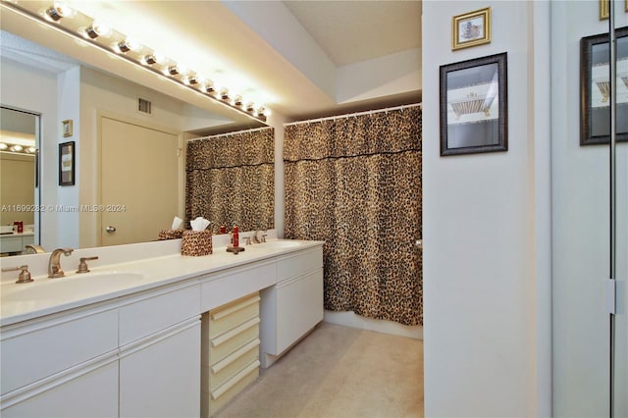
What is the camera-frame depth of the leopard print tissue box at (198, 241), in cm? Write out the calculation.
Edge pixels: (181, 243), (212, 243)
Real size across the view ≈ 21.3 cm
Size in pixels = 212 − 181 = 31 px
Focal length ≈ 280 px
Distance = focal length × real size ÷ size in pixels = 280 × 21.3 ÷ 31 = 192.4 cm
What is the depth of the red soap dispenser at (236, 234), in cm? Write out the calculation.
Edge pixels: (235, 225), (235, 247)
Real size across the view ≈ 17.3 cm
Size in pixels = 247 − 225 = 22 px
Distance = focal length × real size ÷ size in pixels = 280 × 17.3 ÷ 22 = 220.2 cm
